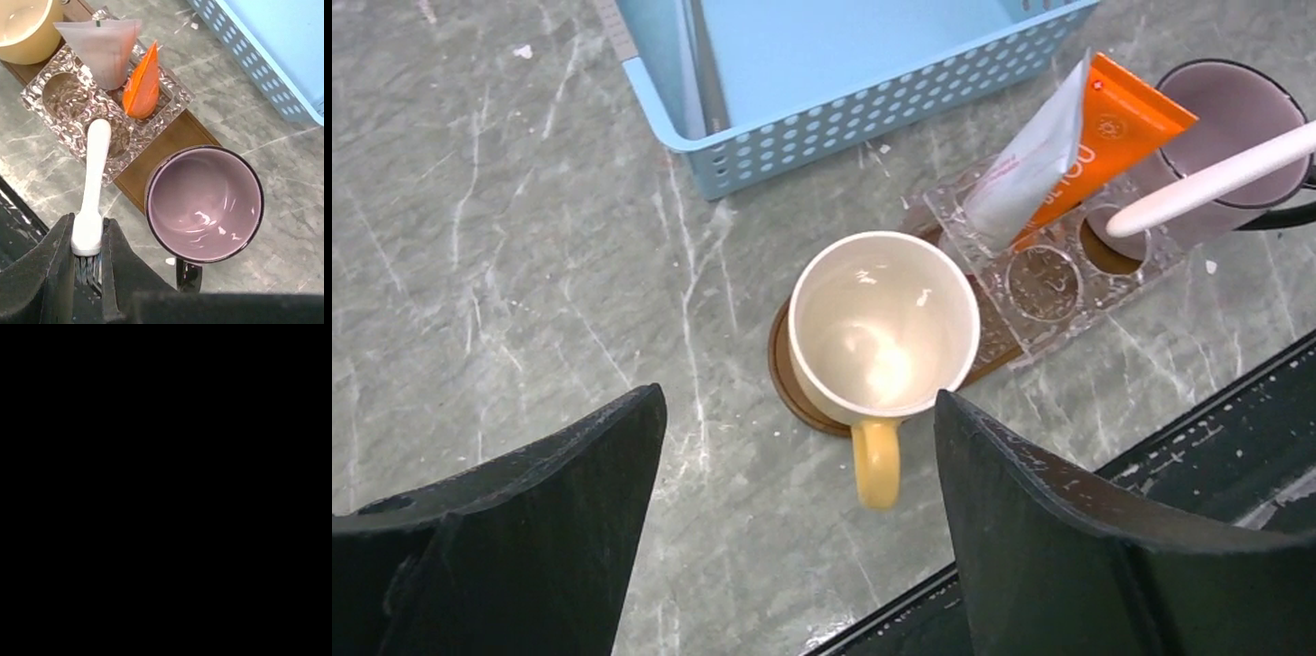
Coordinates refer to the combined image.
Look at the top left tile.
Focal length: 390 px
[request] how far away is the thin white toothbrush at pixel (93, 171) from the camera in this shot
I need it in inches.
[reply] Approx. 6.0 in.
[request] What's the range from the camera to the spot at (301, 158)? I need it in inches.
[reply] Approx. 16.7 in.
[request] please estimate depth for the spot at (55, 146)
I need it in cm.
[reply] Approx. 40.4 cm.
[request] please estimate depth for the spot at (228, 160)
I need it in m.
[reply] Approx. 0.315 m.
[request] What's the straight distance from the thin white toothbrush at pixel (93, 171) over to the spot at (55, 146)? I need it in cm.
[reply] Approx. 26.8 cm.
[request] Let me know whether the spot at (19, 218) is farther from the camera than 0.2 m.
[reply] Yes.
